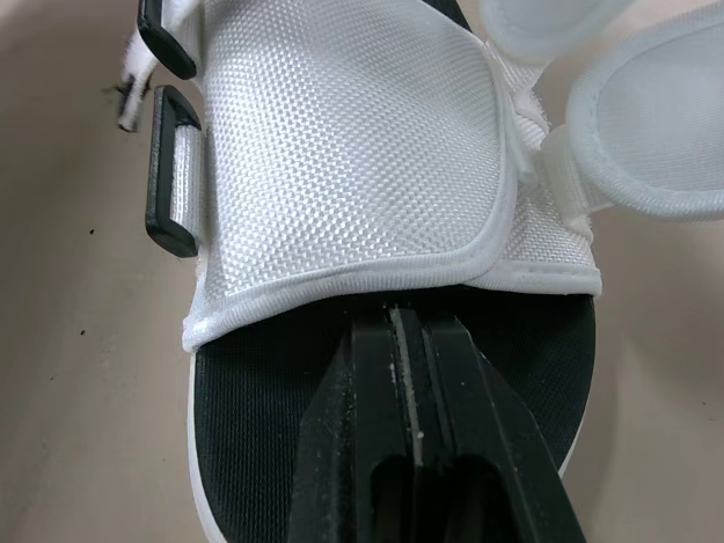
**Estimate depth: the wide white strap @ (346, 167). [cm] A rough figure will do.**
The camera is 8 centimeters from the wide white strap @ (346, 167).

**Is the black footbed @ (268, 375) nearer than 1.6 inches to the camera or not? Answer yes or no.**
no

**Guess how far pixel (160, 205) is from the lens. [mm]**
Maybe 78 millimeters.

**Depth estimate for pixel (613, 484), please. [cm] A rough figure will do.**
Close to 10 centimeters.

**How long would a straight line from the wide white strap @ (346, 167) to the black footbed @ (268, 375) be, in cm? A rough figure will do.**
Estimated: 4 centimeters.

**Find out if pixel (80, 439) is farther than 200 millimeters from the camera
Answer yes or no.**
no

